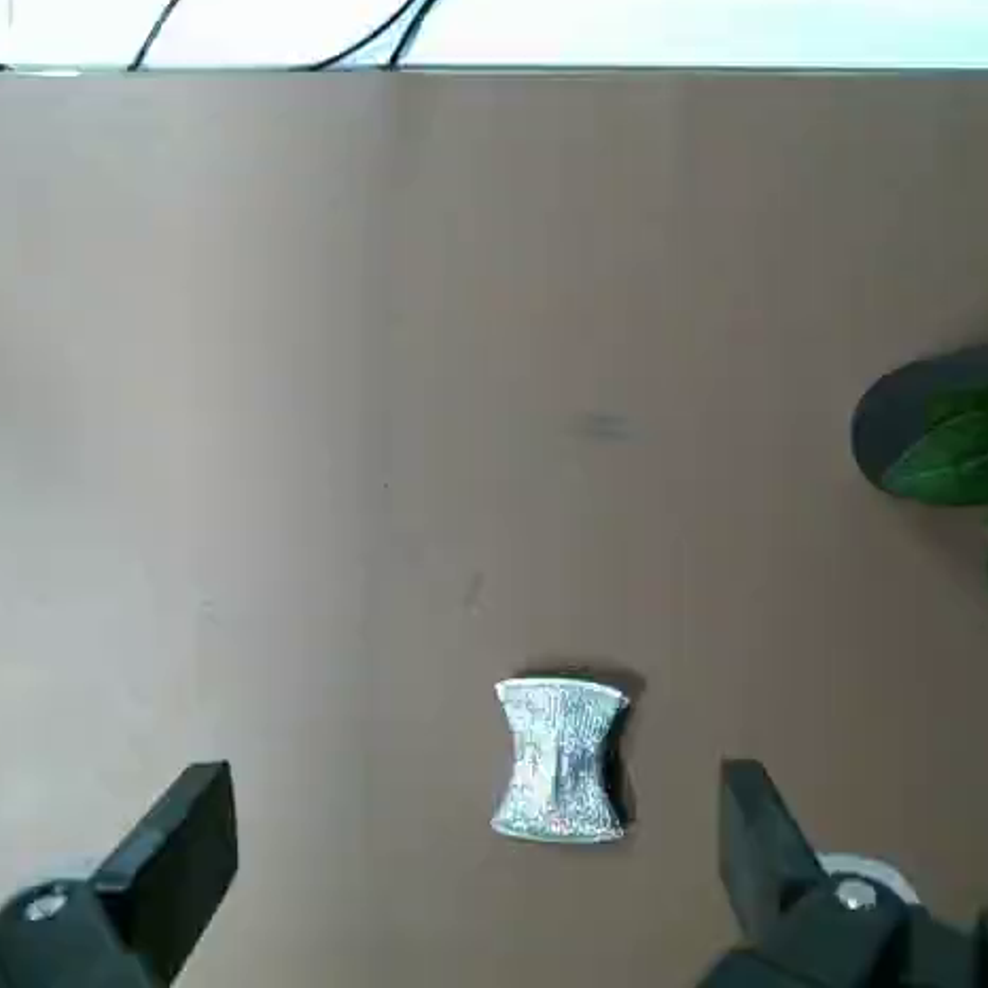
To line up with the silver cloth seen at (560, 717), the gripper must shift right.
